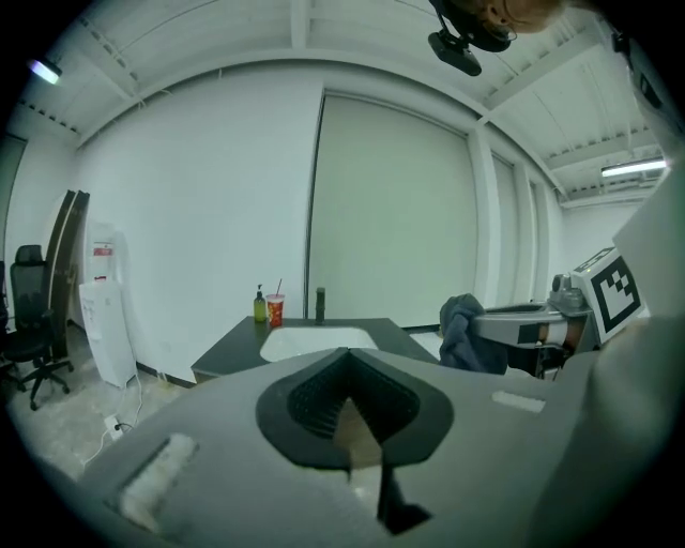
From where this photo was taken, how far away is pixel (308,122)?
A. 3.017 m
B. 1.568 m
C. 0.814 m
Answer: C
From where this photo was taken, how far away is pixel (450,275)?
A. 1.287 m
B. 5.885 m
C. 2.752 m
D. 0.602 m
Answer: A
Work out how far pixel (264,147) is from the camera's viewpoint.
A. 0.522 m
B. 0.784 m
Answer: B
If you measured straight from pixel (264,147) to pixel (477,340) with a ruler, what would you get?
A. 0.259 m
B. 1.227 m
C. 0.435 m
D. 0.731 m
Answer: B
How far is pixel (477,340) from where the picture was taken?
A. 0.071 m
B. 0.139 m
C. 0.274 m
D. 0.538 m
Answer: B
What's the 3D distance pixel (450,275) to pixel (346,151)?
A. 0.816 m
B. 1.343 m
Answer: B
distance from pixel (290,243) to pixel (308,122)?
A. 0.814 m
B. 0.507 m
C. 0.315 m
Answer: A
